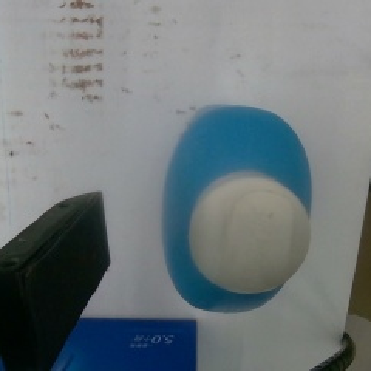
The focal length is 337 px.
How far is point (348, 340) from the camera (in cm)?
31.7
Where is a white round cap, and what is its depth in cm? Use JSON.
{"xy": [251, 244], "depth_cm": 8.1}
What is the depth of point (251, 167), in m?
0.093
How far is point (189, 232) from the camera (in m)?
0.088
